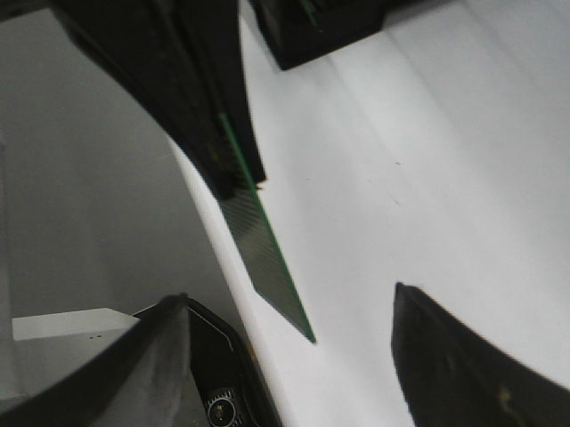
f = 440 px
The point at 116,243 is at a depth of 41.2 inches.
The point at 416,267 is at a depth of 11.3 inches.
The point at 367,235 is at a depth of 11.7 inches.
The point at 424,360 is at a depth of 3.7 inches.
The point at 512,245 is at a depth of 11.3 inches.
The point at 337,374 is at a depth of 10.3 inches.
